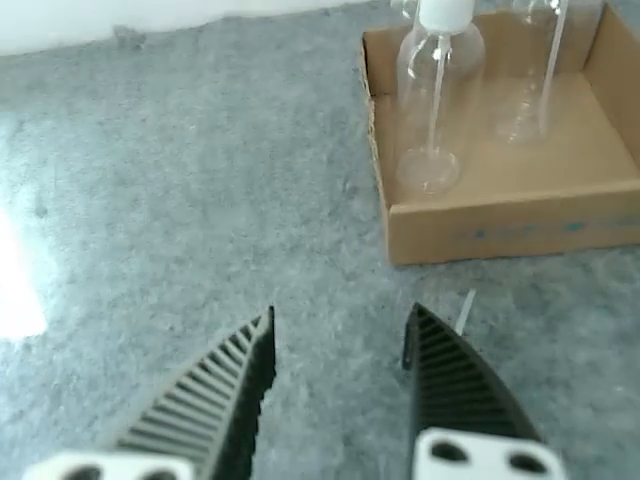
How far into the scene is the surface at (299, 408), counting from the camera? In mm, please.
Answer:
223 mm.
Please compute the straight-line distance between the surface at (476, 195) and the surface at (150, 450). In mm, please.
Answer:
249 mm.
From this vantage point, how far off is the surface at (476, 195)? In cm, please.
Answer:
28.1 cm.
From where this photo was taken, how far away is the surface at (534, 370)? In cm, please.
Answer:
21.8 cm.
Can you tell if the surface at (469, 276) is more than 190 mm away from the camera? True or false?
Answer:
True.
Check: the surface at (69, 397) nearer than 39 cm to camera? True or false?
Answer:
True.
